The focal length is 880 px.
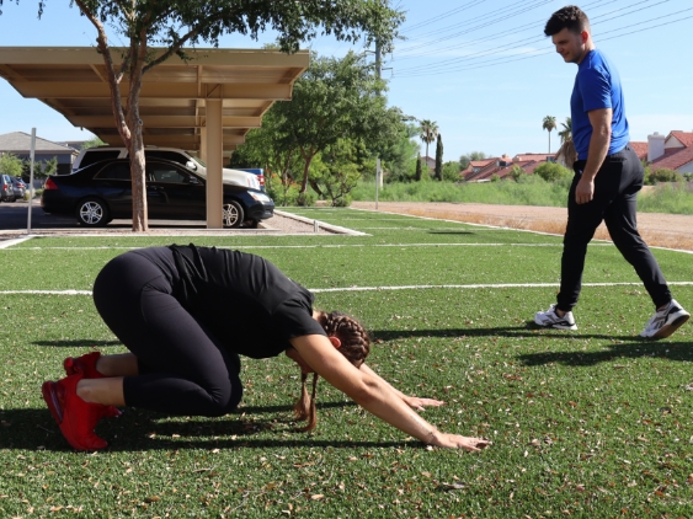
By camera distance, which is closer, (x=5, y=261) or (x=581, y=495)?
(x=581, y=495)

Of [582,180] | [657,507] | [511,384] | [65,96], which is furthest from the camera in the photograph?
[65,96]

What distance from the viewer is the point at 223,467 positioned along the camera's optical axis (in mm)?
3414

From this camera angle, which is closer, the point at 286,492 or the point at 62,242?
the point at 286,492

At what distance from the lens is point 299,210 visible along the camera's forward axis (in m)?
34.3

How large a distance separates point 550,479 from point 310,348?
3.36 ft

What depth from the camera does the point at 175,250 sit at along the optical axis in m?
3.77

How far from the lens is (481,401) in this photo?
442cm

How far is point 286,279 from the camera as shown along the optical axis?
3.53m

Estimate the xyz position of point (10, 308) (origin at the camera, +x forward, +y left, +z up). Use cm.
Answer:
(721, 277, -40)

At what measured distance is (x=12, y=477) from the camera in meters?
3.27

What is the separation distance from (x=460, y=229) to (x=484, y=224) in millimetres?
3585

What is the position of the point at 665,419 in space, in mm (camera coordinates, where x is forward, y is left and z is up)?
(4073, -1478, -745)

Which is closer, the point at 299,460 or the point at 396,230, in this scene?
the point at 299,460

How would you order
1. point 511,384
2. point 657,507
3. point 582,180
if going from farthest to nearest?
point 582,180 → point 511,384 → point 657,507

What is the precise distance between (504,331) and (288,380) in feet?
6.87

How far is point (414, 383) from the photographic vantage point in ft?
15.8

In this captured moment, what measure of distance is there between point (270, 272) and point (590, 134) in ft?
10.3

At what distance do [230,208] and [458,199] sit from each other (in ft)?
149

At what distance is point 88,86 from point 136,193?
21.1ft

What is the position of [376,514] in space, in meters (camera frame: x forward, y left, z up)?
(2.97, -0.10, -0.86)

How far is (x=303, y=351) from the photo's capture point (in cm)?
336

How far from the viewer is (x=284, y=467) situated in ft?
11.2
